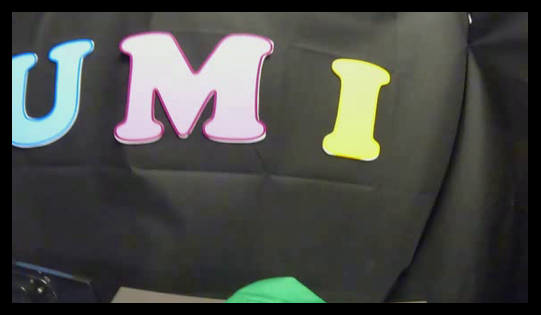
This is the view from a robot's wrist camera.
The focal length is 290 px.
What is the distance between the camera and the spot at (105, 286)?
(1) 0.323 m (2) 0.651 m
(2)
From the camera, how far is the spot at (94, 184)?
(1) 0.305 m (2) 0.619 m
(2)
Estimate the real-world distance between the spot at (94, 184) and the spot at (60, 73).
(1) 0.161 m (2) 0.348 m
(2)
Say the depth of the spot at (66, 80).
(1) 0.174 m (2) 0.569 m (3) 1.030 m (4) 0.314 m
(2)
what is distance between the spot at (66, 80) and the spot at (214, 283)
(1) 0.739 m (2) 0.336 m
(1)
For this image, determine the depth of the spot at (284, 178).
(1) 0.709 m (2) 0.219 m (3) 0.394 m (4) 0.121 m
(1)
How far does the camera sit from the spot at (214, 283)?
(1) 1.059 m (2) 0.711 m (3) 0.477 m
(2)
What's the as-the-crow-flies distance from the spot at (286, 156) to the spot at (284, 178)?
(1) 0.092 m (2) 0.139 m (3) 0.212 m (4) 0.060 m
(4)
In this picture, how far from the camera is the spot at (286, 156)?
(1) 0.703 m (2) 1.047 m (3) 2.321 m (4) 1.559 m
(1)
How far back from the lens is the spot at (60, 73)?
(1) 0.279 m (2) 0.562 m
(2)
